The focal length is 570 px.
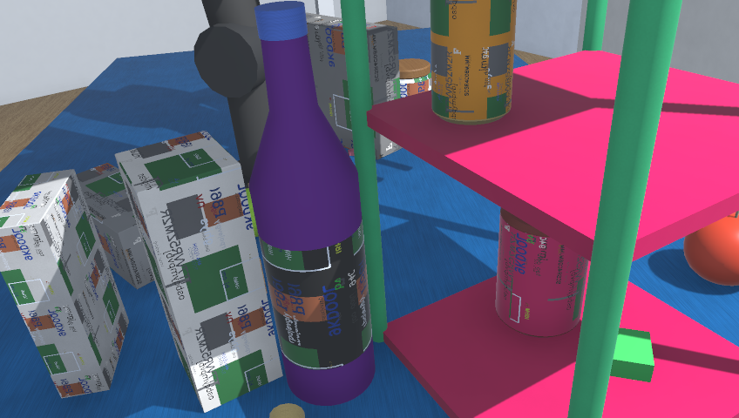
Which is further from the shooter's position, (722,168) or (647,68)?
(722,168)

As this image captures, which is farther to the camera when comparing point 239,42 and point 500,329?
point 239,42

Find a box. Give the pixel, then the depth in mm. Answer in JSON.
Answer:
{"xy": [62, 281], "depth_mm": 432}

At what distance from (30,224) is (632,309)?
1.626 ft

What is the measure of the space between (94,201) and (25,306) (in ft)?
0.742

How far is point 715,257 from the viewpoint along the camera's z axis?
20.63 inches

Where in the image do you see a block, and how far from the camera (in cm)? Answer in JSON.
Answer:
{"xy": [633, 355], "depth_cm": 44.4}

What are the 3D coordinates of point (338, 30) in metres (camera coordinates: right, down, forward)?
(-0.043, -0.250, 0.804)

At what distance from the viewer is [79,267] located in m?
0.465

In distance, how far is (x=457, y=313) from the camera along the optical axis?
1.734ft

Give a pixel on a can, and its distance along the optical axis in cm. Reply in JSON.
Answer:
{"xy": [537, 280], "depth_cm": 46.1}

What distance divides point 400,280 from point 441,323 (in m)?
0.089

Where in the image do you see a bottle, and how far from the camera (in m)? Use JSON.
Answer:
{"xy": [309, 224], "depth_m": 0.375}

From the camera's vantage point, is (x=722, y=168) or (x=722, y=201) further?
(x=722, y=168)

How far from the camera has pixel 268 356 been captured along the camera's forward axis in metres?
0.473

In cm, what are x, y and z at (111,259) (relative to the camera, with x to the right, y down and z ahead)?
(-28.4, 5.5, 63.2)

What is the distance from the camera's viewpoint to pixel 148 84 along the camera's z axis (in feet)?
4.196

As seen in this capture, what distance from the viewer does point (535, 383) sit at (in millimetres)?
450

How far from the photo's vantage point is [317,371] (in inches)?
17.36

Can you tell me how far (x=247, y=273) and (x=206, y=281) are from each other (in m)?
0.031

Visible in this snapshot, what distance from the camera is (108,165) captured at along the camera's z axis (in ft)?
2.390
